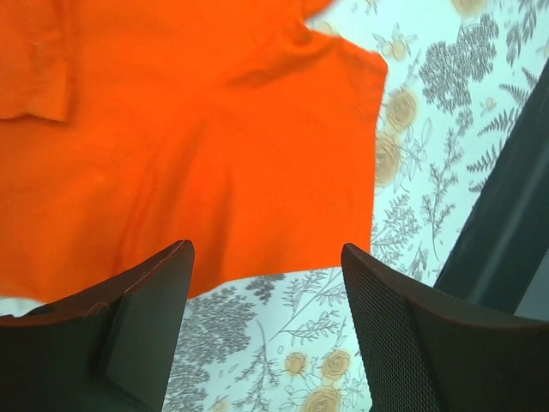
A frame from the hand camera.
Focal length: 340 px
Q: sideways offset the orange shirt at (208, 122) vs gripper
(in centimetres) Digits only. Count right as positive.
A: -3.5
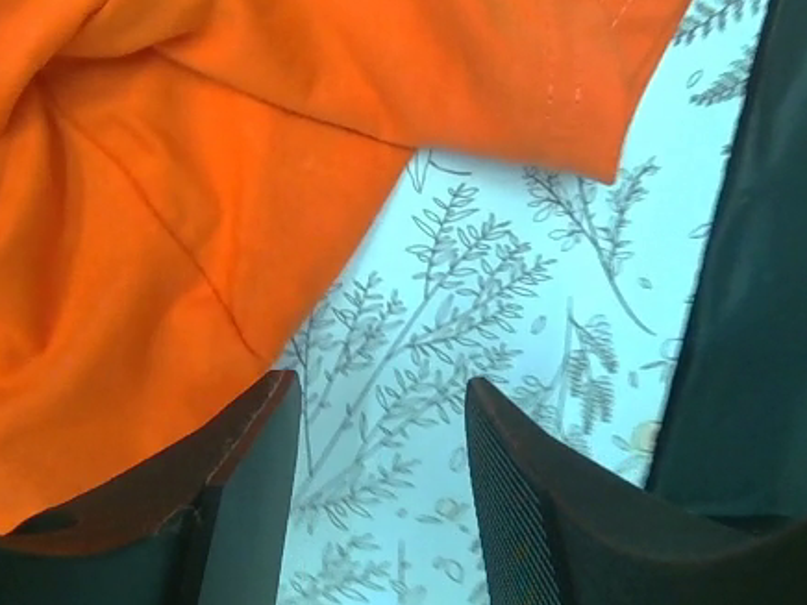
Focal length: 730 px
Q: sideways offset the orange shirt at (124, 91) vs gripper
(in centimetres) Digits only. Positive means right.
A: -5.9
